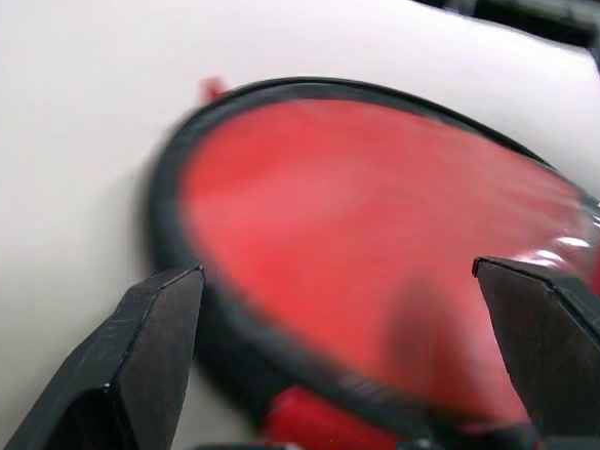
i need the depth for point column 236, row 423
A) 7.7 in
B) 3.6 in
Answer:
B
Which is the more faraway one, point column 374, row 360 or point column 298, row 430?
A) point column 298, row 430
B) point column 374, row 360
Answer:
B
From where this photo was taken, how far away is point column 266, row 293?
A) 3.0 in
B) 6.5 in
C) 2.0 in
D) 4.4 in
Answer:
D
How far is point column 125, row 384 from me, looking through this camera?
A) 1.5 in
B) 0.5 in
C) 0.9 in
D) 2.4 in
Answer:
D
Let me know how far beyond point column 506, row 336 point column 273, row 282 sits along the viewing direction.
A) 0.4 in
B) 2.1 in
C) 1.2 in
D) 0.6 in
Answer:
C
